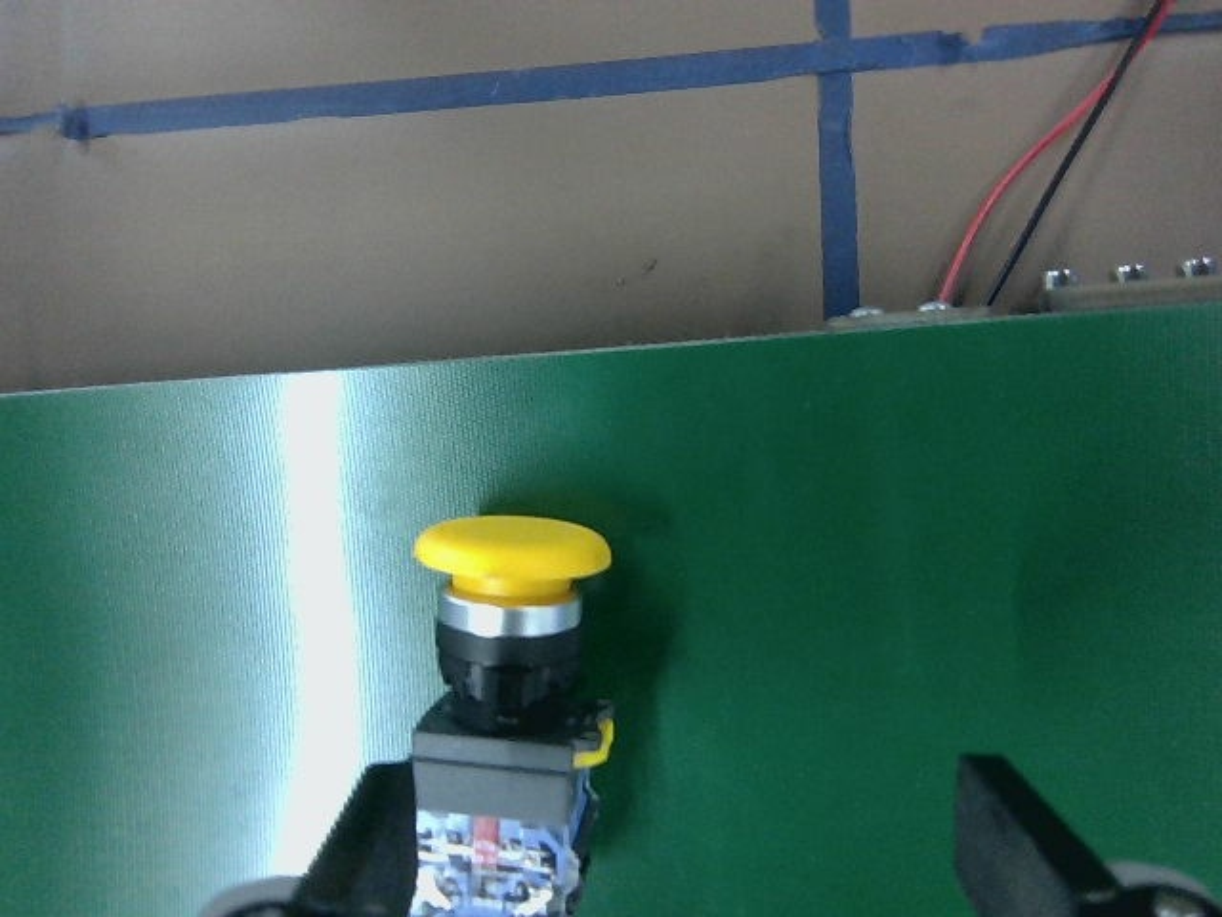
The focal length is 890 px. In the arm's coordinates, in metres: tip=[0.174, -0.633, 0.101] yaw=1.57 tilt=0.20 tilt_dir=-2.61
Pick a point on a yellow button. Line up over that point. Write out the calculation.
Yellow button: pixel (508, 671)
Where the gripper would land: (685, 729)
Offset right in the picture ≈ -0.034 m
Offset up in the picture ≈ 0.017 m
Picture right, in the arm's axes = (cos(yaw), sin(yaw)) = (cos(1.57), sin(1.57)) = (0.001, 1.000)
Picture up, in the arm's axes = (-sin(yaw), cos(yaw)) = (-1.000, 0.001)
Move = offset right × picture right + offset up × picture up = -0.034 × (0.001, 1.000) + 0.017 × (-1.000, 0.001) = (-0.017, -0.034) m
Target = tip + move = (0.174, -0.633) + (-0.017, -0.034) = (0.157, -0.667) m
Length of the move = √((-0.017)² + (-0.034)²) = 0.038 m
Lined up to begin with (within 0.02 m)? 0.038 ≥ 0.02, so no
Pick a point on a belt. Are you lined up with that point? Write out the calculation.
Belt: pixel (919, 516)
Where the gripper would land: (685, 729)
Offset right in the picture ≈ 0.051 m
Offset up in the picture ≈ 0.045 m
Picture right, in the arm's axes = (cos(yaw), sin(yaw)) = (cos(1.57), sin(1.57)) = (0.001, 1.000)
Picture up, in the arm's axes = (-sin(yaw), cos(yaw)) = (-1.000, 0.001)
Move = offset right × picture right + offset up × picture up = 0.051 × (0.001, 1.000) + 0.045 × (-1.000, 0.001) = (-0.045, 0.051) m
Target = tip + move = (0.174, -0.633) + (-0.045, 0.051) = (0.129, -0.582) m
Length of the move = √((-0.045)² + 0.051²) = 0.068 m
Lined up (within 0.02 m)? 0.068 ≥ 0.02, so no
